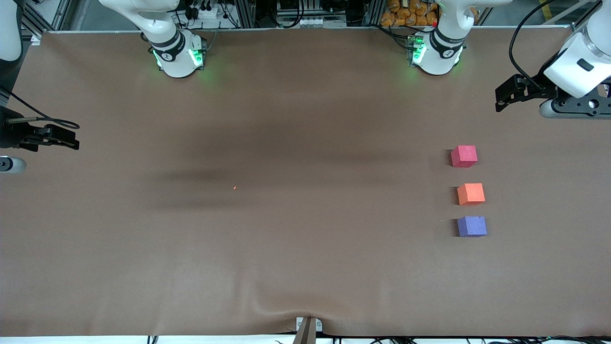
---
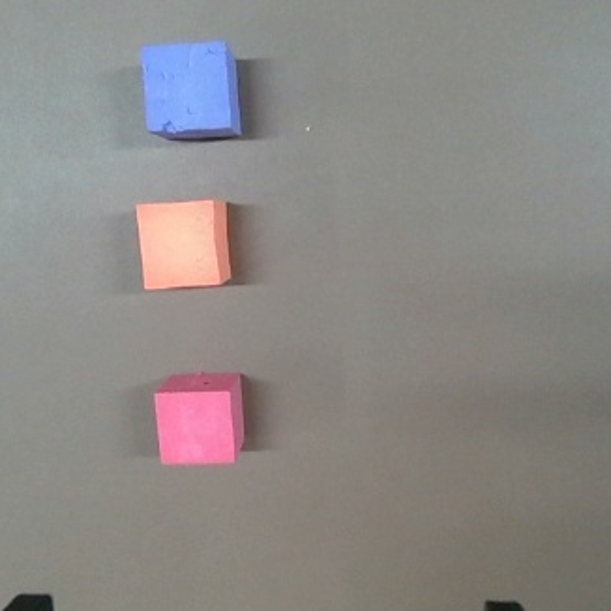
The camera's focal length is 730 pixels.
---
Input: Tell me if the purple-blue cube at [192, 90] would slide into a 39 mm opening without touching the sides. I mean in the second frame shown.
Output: nope
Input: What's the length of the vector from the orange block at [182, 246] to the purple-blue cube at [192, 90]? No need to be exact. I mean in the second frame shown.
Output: ~110 mm
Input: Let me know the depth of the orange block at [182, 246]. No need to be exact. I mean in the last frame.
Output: ~538 mm
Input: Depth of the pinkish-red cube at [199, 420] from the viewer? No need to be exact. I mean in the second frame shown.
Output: ~568 mm
